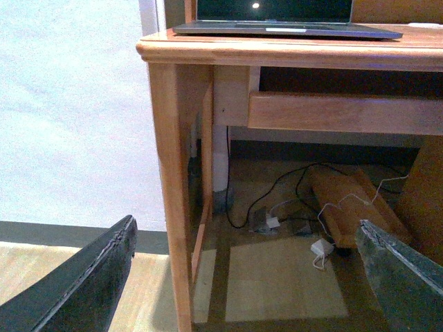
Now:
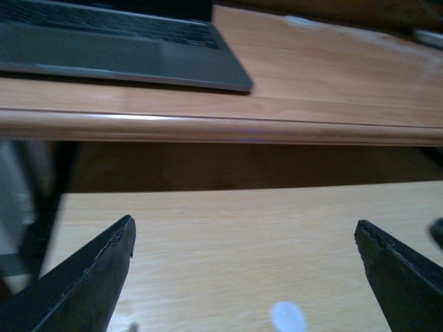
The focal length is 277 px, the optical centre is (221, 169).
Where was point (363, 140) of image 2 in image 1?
out of view
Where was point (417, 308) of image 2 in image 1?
on the gripper
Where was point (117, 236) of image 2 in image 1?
on the gripper
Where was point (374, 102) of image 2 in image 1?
out of view
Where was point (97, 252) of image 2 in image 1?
on the gripper
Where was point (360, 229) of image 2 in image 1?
on the gripper
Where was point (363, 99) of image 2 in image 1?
out of view
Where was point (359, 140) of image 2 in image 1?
out of view
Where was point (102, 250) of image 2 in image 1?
on the gripper
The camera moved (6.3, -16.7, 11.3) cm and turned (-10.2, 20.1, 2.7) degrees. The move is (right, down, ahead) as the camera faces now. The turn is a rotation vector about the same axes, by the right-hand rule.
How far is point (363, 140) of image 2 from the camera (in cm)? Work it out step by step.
Match in image 1: out of view, so can't triangulate
Estimated depth ~ 27.8 cm
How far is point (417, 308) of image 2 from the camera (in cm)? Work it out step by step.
Match in image 1: it moves with the camera, so can't triangulate
Estimated depth ~ 7.5 cm
